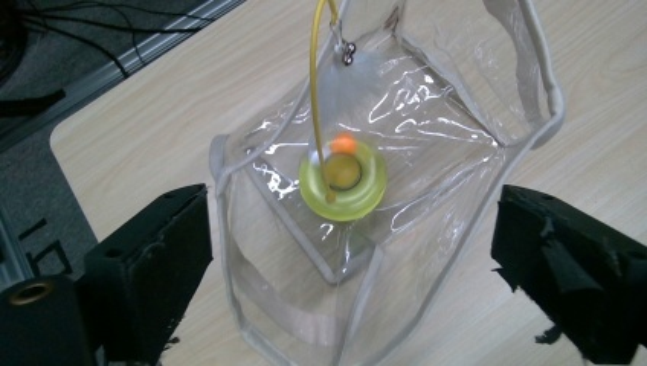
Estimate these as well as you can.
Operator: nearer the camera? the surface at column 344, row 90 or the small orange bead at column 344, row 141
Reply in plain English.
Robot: Between the small orange bead at column 344, row 141 and the surface at column 344, row 90, the nearer to the camera turns out to be the small orange bead at column 344, row 141.
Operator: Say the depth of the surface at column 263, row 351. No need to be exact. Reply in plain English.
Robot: Relative to the camera, the surface at column 263, row 351 sits at a depth of 224 mm.
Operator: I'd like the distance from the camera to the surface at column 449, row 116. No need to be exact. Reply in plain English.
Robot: From the viewpoint of this photo, the surface at column 449, row 116 is 378 mm away.
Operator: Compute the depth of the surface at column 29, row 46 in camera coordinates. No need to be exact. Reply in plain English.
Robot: The range from the camera to the surface at column 29, row 46 is 1228 mm.
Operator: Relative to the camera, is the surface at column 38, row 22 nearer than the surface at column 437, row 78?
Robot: No
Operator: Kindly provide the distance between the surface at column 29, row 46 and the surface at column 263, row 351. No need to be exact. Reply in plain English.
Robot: Going straight from the surface at column 29, row 46 to the surface at column 263, row 351 covers 1584 mm.
